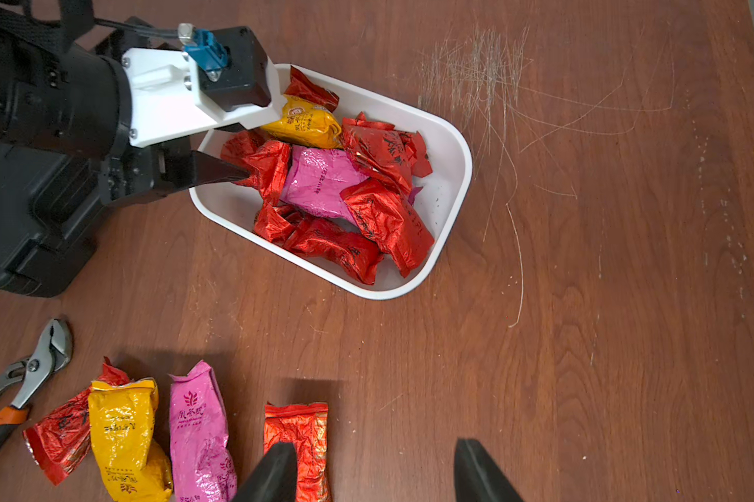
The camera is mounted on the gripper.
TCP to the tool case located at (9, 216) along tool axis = 25 cm
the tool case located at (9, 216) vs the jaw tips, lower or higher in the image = higher
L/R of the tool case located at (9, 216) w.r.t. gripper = left
